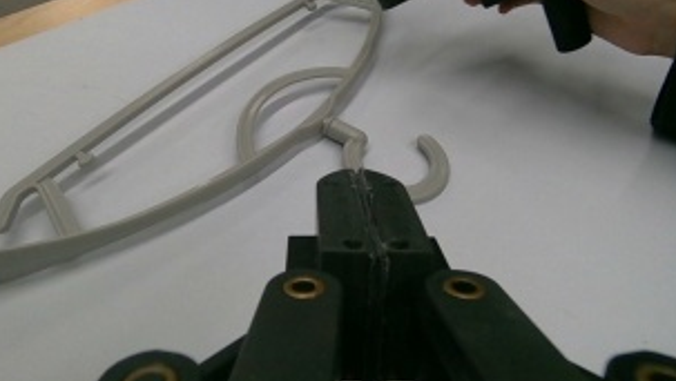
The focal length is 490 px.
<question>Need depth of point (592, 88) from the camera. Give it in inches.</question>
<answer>approx. 14.5 in</answer>
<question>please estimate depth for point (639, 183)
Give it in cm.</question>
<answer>approx. 30.1 cm</answer>
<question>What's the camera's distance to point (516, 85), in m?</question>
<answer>approx. 0.366 m</answer>
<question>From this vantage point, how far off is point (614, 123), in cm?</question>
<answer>approx. 34.0 cm</answer>
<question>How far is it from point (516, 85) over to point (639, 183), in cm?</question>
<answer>approx. 11.0 cm</answer>
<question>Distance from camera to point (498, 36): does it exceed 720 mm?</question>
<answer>no</answer>
